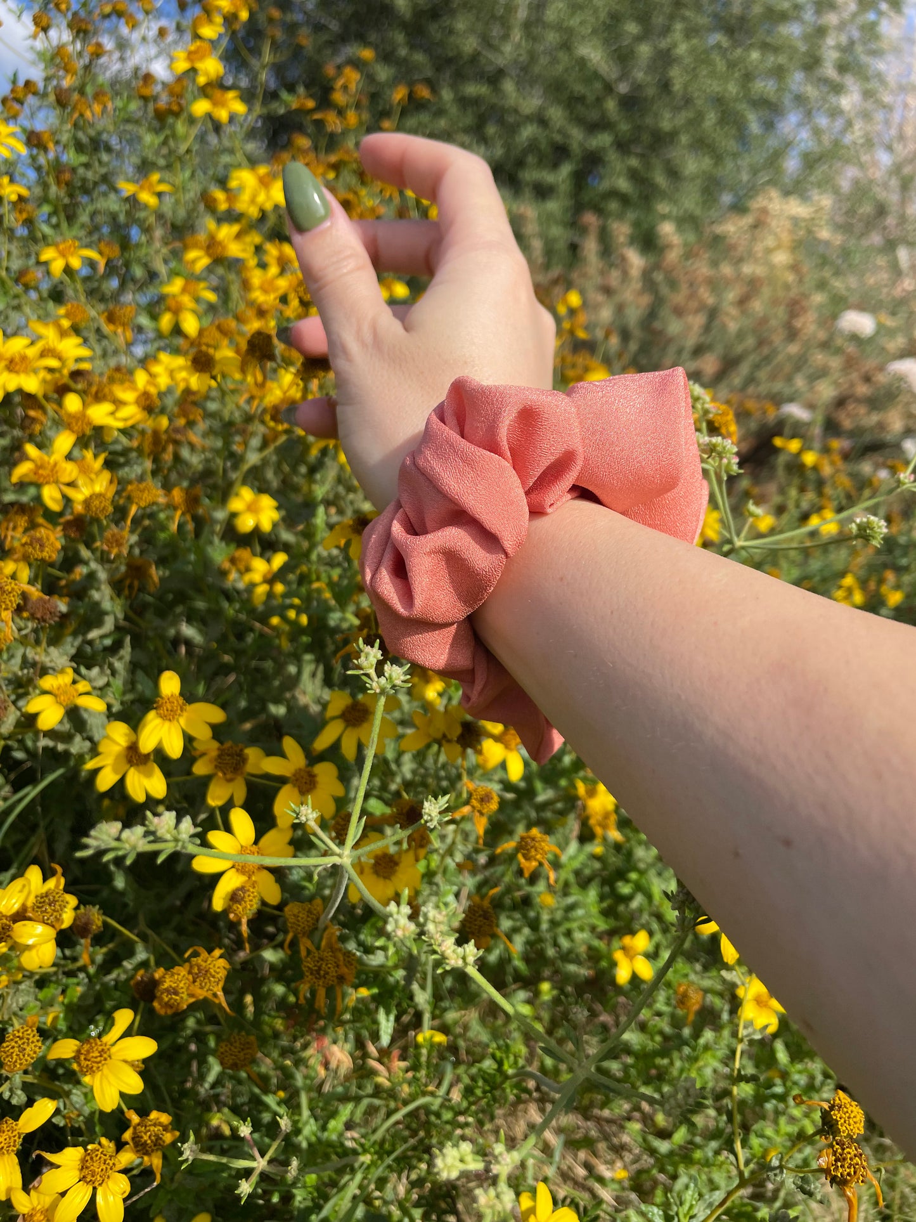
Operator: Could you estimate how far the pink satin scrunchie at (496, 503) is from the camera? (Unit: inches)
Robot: About 10.5 in.
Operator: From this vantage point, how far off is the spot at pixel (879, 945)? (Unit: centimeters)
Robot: Maybe 18.3 cm.
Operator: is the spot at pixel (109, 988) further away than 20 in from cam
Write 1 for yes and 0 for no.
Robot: 0
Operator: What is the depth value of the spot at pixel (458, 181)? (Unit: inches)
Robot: About 15.1 in from the camera.
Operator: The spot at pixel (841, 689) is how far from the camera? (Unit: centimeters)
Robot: 20.1 cm.
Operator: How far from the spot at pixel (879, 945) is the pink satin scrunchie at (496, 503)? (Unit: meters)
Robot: About 0.146 m, straight-line.
